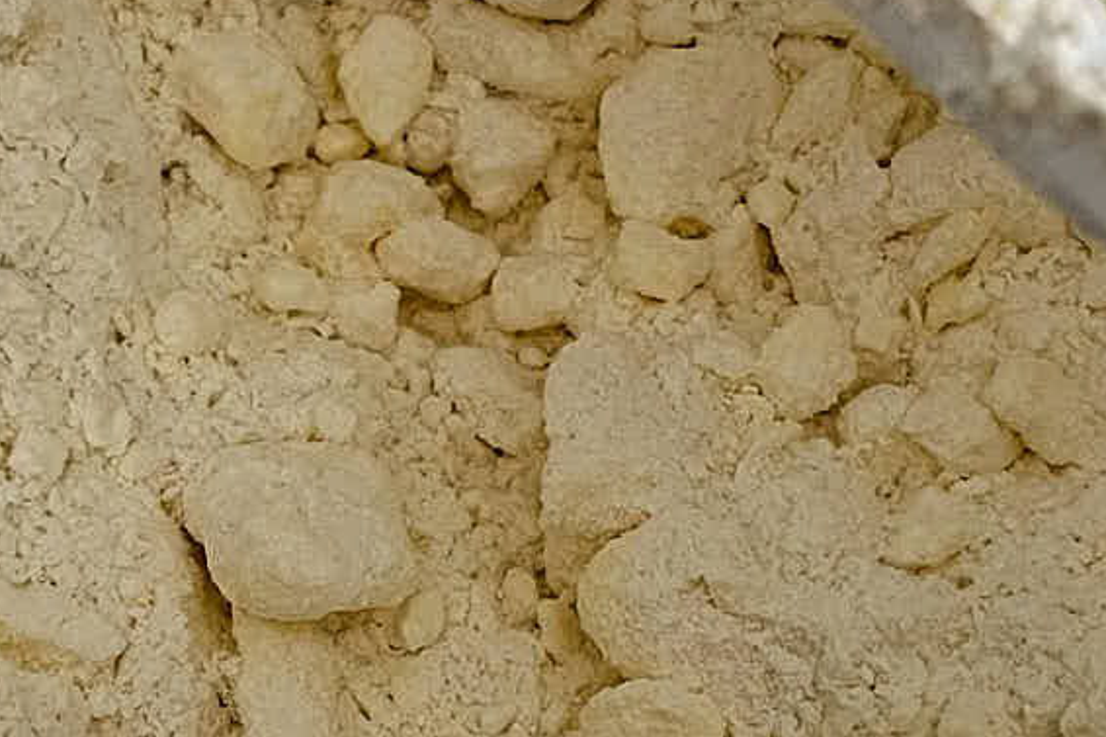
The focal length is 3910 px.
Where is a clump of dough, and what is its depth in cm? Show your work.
Position in the image: (297, 530)
Edge pixels: (182, 497), (415, 562)
Size in the image = √((415 − 182)² + (562 − 497)²) = 242 px
Actual size ≈ 2.0 cm
Depth = focal length × actual size / size in the image = 3910 × 2.0 / 242 = 32.3 cm
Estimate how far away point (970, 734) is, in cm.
31.8
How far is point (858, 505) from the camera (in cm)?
33.4
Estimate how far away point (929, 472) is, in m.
0.337
